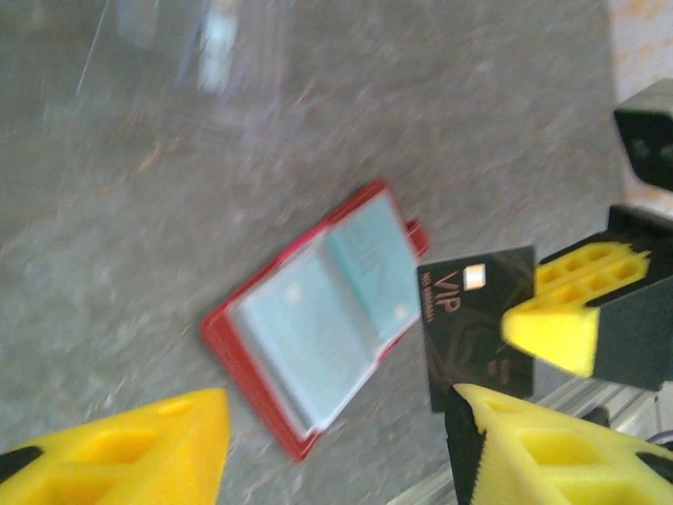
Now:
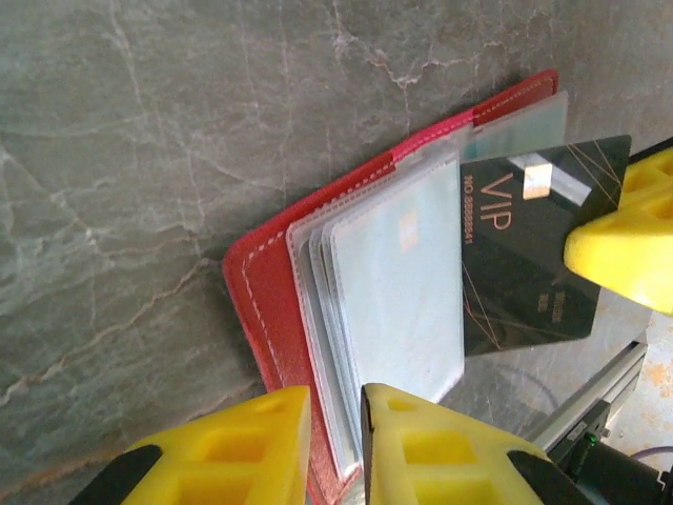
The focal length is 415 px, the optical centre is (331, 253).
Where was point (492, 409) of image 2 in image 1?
hidden
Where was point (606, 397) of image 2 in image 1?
[604, 405]
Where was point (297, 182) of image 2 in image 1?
[230, 281]
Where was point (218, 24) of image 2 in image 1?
[180, 229]
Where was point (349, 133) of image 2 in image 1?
[254, 252]
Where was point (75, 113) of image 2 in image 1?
[131, 276]
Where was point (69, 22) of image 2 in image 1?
[127, 247]
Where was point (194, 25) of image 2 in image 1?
[170, 232]
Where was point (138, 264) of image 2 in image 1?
[162, 330]
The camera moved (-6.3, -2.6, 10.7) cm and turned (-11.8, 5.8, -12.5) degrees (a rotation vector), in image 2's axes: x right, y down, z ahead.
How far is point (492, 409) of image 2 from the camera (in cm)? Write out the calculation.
Same point in image 1: hidden, so can't triangulate
Depth: about 23.6 cm
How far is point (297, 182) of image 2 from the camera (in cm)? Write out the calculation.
Same point in image 1: (230, 281)
Lens distortion: small
With the camera's turn undone = (230, 281) rotated by (11.8, -5.8, 12.5) degrees = (188, 167)
Shift in x = 188 - 297 = -109 px
Pixels from centre = 188 - 331 = -143 px
Depth = (focal length * move right - pixels from centre * move ahead) / shift = (415 * (-6.3) - (-143) * 10.7) / (-109) = (-2614.5 - (-1530.1)) / (-109) = -1084.4 / (-109) = 9.9 cm
